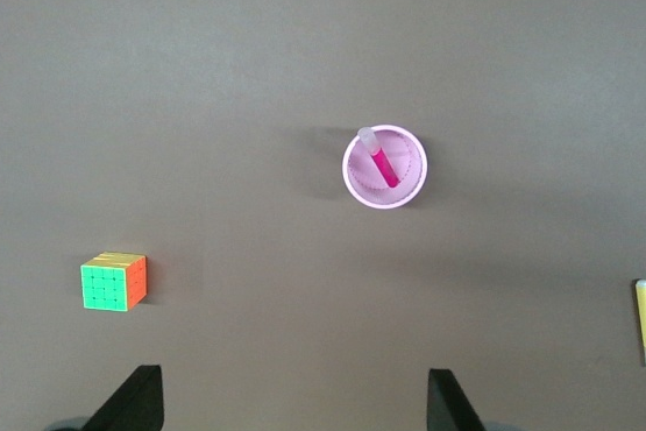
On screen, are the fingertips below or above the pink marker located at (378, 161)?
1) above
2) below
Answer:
2
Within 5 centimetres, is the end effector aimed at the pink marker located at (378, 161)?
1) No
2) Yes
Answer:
1
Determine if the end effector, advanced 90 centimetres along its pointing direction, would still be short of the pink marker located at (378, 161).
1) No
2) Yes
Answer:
1
